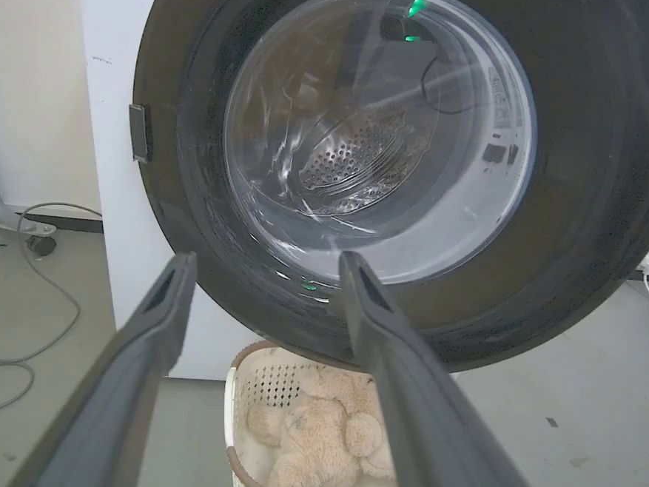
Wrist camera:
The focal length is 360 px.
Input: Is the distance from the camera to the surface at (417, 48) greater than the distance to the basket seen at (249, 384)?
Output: nope
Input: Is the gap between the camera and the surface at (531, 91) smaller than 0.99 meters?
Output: yep
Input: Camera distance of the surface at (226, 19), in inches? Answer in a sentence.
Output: The estimated depth of the surface at (226, 19) from the camera is 13.6 inches.
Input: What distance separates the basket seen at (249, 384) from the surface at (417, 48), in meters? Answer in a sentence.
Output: The vector from the basket seen at (249, 384) to the surface at (417, 48) has a length of 0.534 meters.
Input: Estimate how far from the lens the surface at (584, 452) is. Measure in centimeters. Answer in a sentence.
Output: From the lens, the surface at (584, 452) is about 71.5 centimeters away.
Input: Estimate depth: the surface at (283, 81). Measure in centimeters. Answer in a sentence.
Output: In camera coordinates, the surface at (283, 81) has a depth of 43.6 centimeters.
